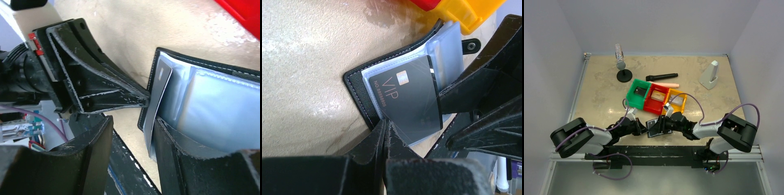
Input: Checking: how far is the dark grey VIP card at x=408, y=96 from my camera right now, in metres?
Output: 0.142
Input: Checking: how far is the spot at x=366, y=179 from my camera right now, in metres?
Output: 0.049
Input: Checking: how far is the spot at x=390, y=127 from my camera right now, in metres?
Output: 0.125
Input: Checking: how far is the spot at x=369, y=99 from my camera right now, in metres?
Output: 0.132
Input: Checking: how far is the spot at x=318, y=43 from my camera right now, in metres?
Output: 0.105
